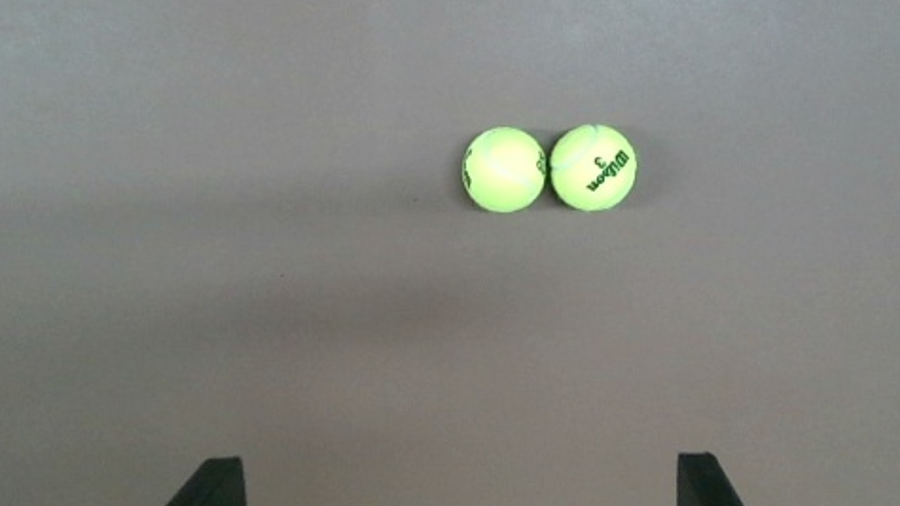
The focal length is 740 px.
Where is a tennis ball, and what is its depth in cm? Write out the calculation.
Pixel: (503, 160)
Edges: (504, 127), (504, 211)
Apparent size = 211 - 127 = 84 px
Physical size ≈ 6.5 cm
Depth = focal length * physical size / apparent size = 740 * 6.5 / 84 = 57.3 cm
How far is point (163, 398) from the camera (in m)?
0.664
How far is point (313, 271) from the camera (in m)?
0.641
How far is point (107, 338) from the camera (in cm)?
65.5
